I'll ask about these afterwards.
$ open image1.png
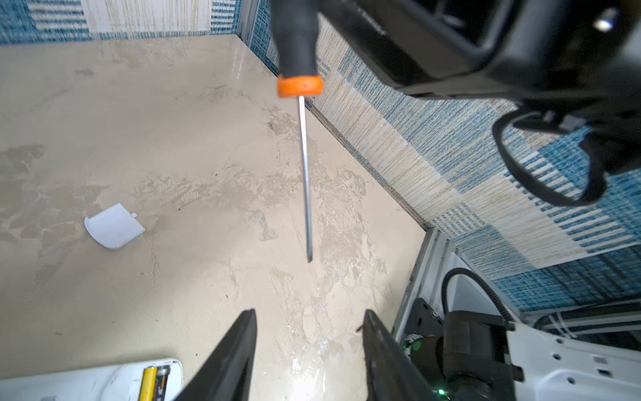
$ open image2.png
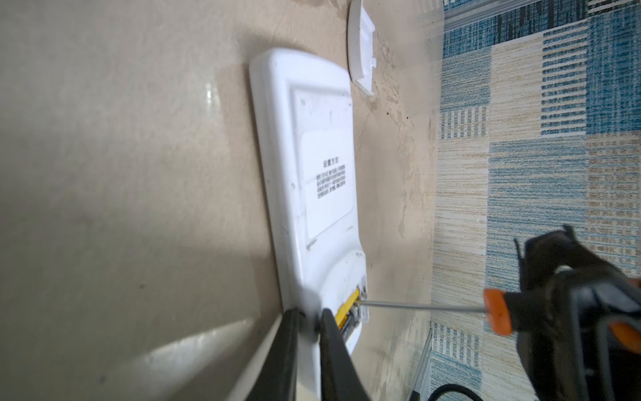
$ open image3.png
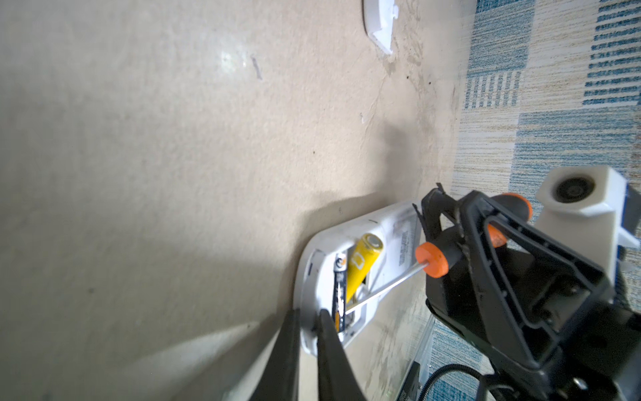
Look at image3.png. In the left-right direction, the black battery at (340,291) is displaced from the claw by 0.6 inches right.
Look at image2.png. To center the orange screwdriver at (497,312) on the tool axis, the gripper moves 3.3 inches right and 0.0 inches up.
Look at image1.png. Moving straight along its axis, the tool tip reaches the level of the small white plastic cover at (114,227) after 6.8 inches.
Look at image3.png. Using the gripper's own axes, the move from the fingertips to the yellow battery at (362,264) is 1.0 inches right, 0.5 inches up and 0.7 inches forward.
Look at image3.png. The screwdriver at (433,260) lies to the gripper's right.
